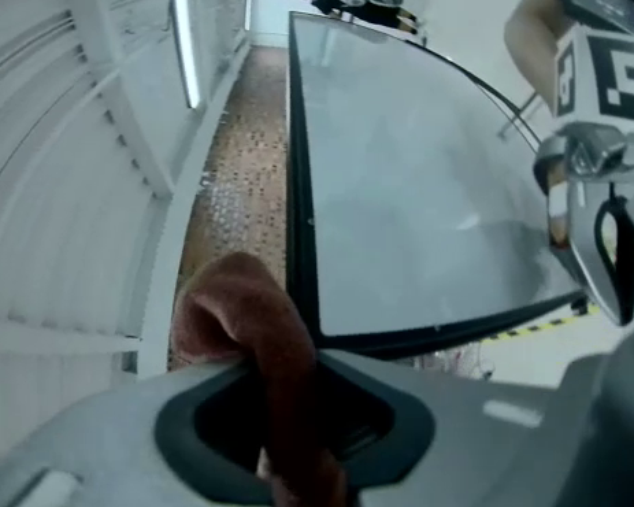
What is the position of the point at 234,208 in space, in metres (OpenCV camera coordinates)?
(-0.770, -0.427, 1.828)

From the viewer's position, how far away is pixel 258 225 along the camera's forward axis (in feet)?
6.041

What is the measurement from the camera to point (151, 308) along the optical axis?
1252 millimetres

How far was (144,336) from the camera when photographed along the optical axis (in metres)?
1.168

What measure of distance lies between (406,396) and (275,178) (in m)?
2.228

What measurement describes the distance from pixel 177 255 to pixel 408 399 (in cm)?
182.5

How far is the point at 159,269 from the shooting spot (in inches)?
53.87

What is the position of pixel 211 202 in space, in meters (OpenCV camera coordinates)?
(-0.994, -0.497, 1.772)

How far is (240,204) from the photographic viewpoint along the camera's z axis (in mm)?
1858

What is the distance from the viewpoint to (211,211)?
174.1cm

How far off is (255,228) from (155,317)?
1141mm

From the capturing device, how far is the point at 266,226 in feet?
6.093

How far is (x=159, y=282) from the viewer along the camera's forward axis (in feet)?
4.392
